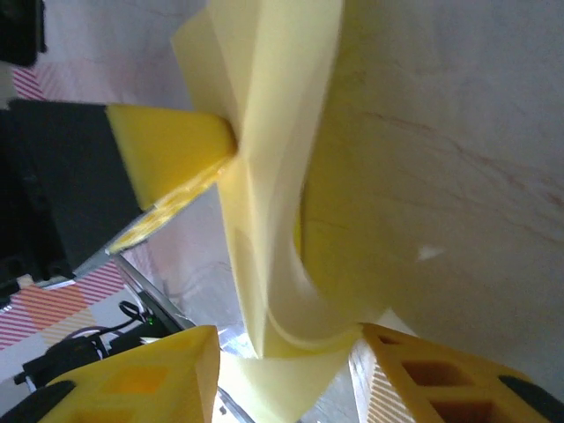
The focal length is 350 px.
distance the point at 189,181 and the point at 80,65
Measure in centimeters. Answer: 23.0 centimeters
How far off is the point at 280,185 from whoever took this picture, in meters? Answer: 0.111 meters
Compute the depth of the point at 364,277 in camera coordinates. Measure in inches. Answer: 4.0 inches
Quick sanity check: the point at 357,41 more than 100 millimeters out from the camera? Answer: no
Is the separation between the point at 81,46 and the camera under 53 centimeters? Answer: yes
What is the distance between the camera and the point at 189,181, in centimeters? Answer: 11.4 centimeters
